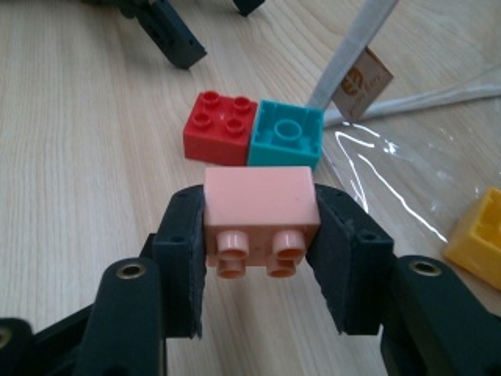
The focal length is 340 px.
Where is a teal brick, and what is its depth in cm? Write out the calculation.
Position in the image: (287, 137)
Opposite edges: (254, 132), (321, 140)
Apparent size = sqrt((321 - 254)**2 + (140 - 132)**2) = 67 px
Actual size ~ 3.1 cm
Depth = focal length * actual size / apparent size = 340 * 3.1 / 67 = 15.7 cm
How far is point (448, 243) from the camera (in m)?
0.15
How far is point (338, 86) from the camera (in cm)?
16.1
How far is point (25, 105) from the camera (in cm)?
19.3
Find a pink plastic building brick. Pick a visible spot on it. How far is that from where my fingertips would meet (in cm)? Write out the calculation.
Where the fingertips would meet: pixel (256, 208), depth ~ 11.2 cm
Pink plastic building brick: pixel (260, 204), depth ~ 8.3 cm
Ahead = object depth - fingertip depth = 8.3 - 11.2 = -2.9 cm
Right of the fingertips ~ -0.1 cm
Down from the fingertips ~ -0.3 cm
Total distance = sqrt(ahead**2 + right**2 + down**2) = sqrt((-2.9)**2 + (-0.1)**2 + (-0.3)**2) = 2.9 cm
